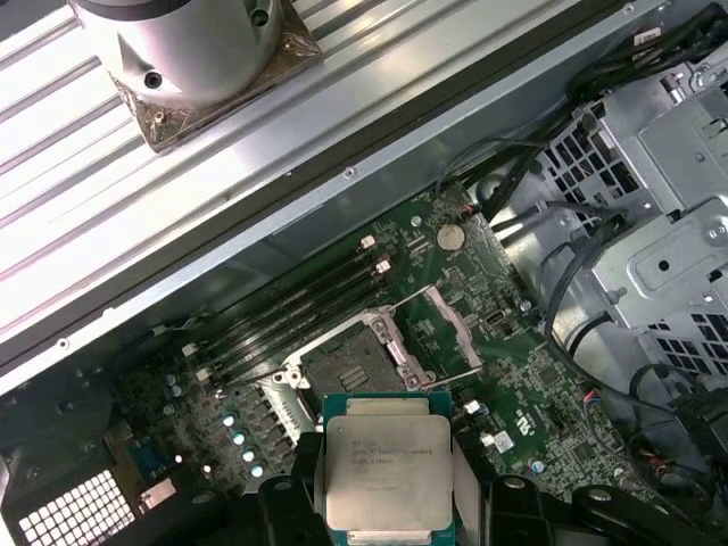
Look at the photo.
How far apart are the point at (232, 192) and the point at (395, 433) in real space, point to point?
(A) 20 inches (B) 11 inches
=> B
How far apart are the point at (615, 279) and the point at (601, 499) in real space, point to point?
(A) 20 inches (B) 12 inches (C) 7 inches
=> C
How far apart are the point at (120, 420) and the point at (661, 275) in real space, point to point?
(A) 4 inches (B) 14 inches (C) 7 inches
=> B
What's the camera depth reading for the point at (120, 420)?
(A) 7 inches (B) 4 inches (C) 12 inches
=> C
The point at (615, 279) is how far from the camera?
(A) 10 inches (B) 3 inches (C) 5 inches
=> A
Which is nearer to the camera, would you say: the point at (601, 499) or the point at (395, 433)?
(A) the point at (601, 499) (B) the point at (395, 433)
=> A
Is the point at (661, 275) more in the foreground than the point at (676, 453)?
(A) No (B) Yes
=> B
The point at (232, 192) — depth?
(A) 22 inches (B) 14 inches
=> B
